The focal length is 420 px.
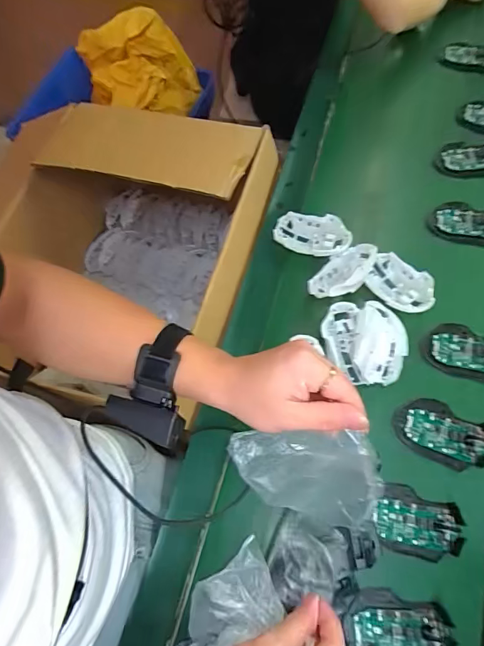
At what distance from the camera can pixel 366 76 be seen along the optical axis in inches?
33.04

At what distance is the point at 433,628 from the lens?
45.3 centimetres

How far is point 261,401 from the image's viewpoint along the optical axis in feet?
1.14

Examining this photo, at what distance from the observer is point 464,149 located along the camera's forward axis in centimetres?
70.3

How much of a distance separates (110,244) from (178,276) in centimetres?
16.5

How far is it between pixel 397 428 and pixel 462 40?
0.73 m

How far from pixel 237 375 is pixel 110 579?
24.4 centimetres

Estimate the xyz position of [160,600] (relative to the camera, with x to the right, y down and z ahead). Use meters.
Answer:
(-0.096, 0.325, 0.493)

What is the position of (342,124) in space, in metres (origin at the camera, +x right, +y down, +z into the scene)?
(0.215, -0.423, 0.897)

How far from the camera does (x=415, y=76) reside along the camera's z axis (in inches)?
32.34

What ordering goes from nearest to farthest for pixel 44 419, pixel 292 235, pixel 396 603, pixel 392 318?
pixel 44 419
pixel 396 603
pixel 392 318
pixel 292 235

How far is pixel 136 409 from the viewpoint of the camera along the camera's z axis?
1.226ft

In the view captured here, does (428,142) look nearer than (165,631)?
No

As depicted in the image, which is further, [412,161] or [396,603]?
[412,161]

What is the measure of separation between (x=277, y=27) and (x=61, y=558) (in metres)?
1.17

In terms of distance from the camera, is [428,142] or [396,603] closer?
[396,603]

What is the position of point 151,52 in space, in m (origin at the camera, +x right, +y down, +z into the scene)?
(-0.286, -0.854, 1.327)

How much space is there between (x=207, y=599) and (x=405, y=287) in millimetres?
461

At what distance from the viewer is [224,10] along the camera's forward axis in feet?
3.40

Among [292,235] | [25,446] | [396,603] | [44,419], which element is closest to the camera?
[25,446]

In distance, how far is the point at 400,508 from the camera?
1.655 ft

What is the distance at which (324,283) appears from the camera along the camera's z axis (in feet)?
2.04

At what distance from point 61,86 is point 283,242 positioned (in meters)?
1.08
